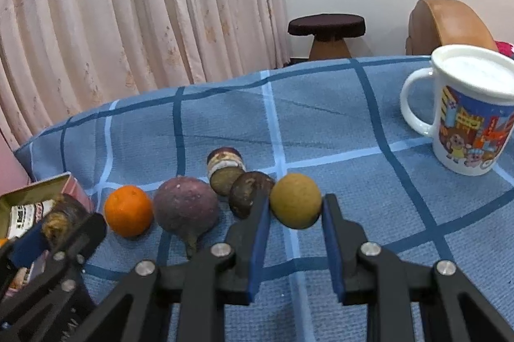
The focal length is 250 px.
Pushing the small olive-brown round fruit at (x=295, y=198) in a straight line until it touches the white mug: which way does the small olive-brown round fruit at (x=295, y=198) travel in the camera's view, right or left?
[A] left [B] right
[B]

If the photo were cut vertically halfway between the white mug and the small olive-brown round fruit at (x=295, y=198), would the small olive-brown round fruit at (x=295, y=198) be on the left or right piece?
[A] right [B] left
[B]

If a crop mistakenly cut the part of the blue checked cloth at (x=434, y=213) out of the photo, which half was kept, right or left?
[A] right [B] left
[B]

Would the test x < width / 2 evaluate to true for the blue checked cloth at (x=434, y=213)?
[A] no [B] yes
[A]

